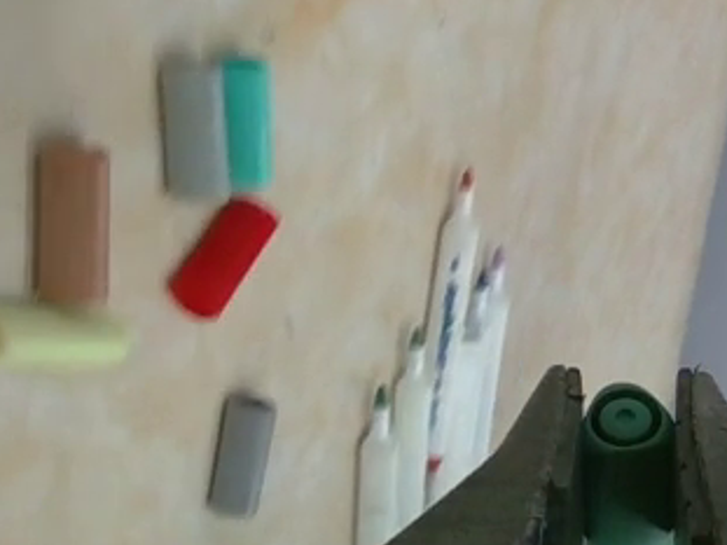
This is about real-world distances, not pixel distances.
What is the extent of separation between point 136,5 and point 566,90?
24.9 centimetres

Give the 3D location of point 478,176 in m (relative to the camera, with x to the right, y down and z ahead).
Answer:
(0.043, -0.036, 0.380)

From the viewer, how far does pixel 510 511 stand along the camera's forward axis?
0.286 ft

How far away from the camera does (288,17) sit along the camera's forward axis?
0.874 feet

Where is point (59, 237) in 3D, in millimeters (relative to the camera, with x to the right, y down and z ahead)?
(-56, -7, 215)

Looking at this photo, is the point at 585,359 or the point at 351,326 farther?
the point at 585,359

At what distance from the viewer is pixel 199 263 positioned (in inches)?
9.99

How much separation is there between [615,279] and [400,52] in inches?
11.35

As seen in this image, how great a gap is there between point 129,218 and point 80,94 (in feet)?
0.100

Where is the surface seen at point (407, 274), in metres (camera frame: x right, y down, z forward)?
(0.016, 0.001, 0.352)

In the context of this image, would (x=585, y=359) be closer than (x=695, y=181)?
Yes

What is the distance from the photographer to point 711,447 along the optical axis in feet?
0.326

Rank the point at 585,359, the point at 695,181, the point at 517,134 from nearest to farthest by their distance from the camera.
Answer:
1. the point at 517,134
2. the point at 585,359
3. the point at 695,181

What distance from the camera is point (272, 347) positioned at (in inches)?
11.59

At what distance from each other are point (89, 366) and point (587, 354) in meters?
0.357

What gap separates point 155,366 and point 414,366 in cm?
12.3

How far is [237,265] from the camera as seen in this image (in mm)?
257

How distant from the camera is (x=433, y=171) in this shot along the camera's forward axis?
1.150ft

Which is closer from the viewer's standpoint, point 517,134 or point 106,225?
point 106,225

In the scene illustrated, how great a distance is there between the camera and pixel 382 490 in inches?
14.07

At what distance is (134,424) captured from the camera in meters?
0.256

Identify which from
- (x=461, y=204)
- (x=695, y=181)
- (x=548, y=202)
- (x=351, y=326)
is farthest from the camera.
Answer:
(x=695, y=181)

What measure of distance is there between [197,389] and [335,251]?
6.2 centimetres
